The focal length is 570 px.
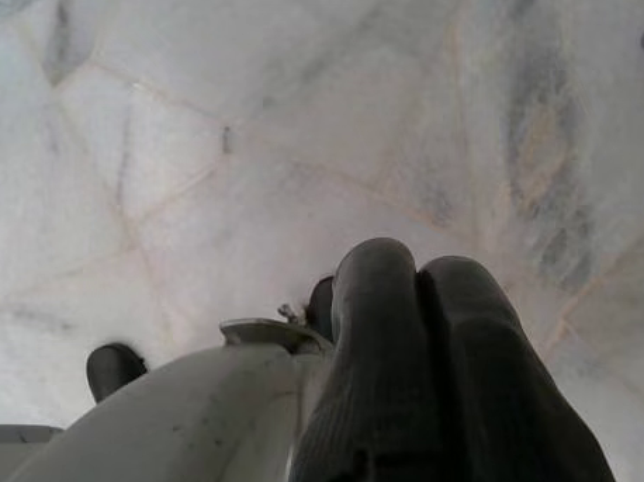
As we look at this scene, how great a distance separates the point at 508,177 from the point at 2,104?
23.69 inches

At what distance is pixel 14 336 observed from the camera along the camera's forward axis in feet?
2.32

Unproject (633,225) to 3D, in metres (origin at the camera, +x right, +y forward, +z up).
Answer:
(0.330, 0.583, 0.016)

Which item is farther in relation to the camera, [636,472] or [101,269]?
[101,269]

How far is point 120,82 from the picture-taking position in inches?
26.69

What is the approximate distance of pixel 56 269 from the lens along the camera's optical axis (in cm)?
69.5

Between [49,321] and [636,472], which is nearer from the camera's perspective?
[636,472]

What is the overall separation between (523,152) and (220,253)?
356 millimetres

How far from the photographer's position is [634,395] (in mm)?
585

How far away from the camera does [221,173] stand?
65.7cm

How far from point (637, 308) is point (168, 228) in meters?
0.53

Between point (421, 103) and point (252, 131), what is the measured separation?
19.1 centimetres

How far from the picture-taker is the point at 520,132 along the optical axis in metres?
0.60

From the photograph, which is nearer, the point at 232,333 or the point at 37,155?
the point at 232,333

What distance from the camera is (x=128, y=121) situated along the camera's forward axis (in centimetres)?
67.7

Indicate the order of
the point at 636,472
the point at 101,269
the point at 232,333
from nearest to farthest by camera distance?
1. the point at 232,333
2. the point at 636,472
3. the point at 101,269

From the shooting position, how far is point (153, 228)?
2.206ft

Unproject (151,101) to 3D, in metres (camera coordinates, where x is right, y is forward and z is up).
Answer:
(-0.197, 0.671, 0.160)

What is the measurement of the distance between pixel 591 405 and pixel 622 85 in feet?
1.13

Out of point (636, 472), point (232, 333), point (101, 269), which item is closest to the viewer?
point (232, 333)

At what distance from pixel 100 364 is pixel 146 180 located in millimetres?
221

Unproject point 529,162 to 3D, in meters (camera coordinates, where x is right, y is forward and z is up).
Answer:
(0.223, 0.601, 0.084)

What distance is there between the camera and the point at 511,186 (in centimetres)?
60.4
